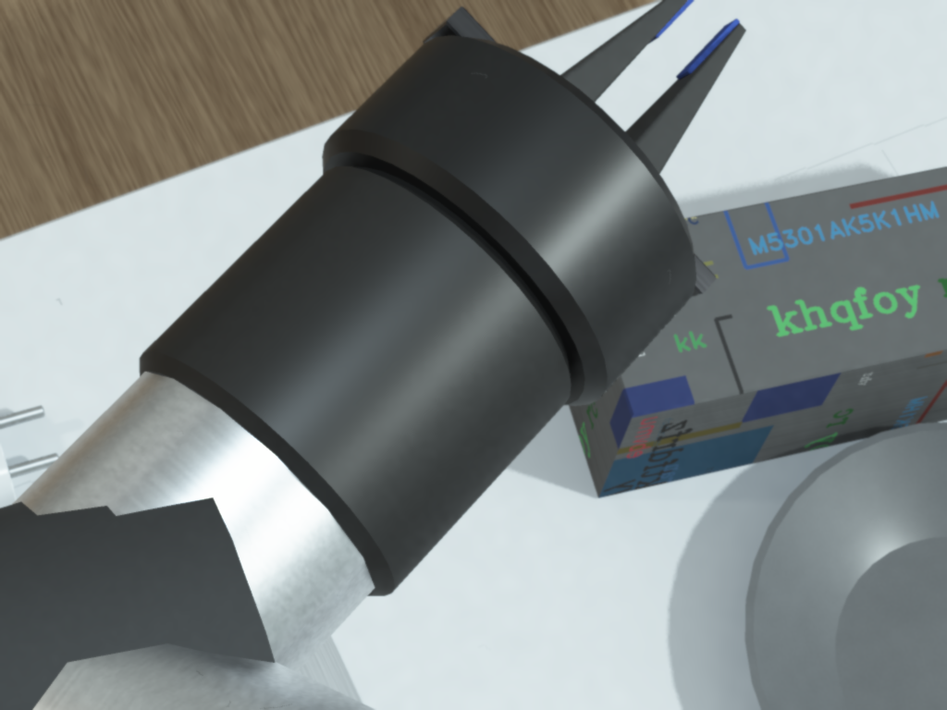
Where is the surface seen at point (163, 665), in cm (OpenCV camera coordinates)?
(-5.8, 5.8, 41.6)

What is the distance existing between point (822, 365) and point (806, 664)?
0.106 meters

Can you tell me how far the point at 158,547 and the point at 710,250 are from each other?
367 millimetres

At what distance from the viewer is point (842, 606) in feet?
2.575

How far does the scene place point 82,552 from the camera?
0.432 m

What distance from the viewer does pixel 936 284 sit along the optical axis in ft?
2.511

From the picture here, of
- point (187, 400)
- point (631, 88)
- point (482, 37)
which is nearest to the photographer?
point (187, 400)

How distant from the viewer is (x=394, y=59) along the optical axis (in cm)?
183.3

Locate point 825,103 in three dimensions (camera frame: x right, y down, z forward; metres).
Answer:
(0.140, -0.100, 0.881)

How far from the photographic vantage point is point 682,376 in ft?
2.427

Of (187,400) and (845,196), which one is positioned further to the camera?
(845,196)

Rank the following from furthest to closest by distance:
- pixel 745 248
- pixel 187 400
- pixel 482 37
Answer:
pixel 745 248
pixel 482 37
pixel 187 400

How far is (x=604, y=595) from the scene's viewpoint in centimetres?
78.2

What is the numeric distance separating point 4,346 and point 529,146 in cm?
38.2

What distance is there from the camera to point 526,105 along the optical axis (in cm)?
46.8

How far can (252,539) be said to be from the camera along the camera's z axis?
442mm

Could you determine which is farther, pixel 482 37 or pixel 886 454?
pixel 886 454

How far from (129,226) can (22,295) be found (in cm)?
4.8

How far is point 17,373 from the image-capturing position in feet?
2.608

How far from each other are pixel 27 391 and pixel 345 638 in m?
0.146

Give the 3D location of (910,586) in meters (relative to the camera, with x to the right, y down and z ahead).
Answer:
(0.156, 0.083, 0.791)

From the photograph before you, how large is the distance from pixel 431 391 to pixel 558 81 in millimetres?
72
